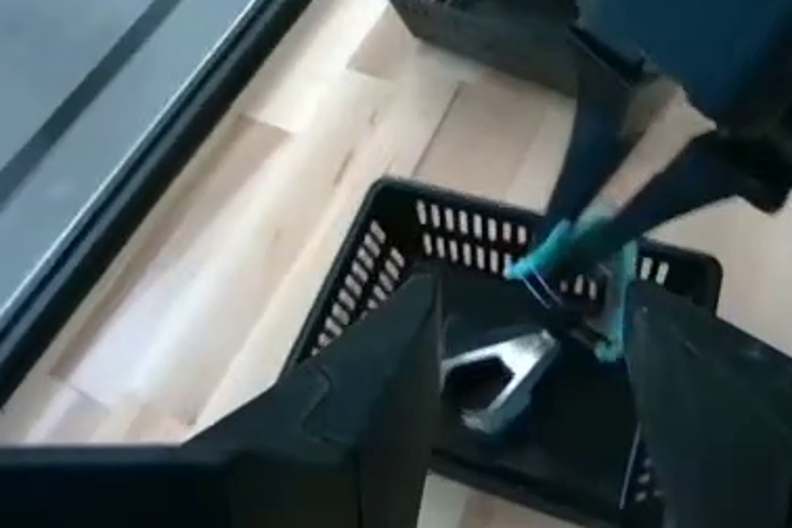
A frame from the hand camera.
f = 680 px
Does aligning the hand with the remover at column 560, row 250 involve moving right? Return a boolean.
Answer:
true
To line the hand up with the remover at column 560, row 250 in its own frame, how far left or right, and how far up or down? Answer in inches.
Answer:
right: 0.7 inches, down: 1.6 inches
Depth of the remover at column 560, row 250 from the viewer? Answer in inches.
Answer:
8.8 inches
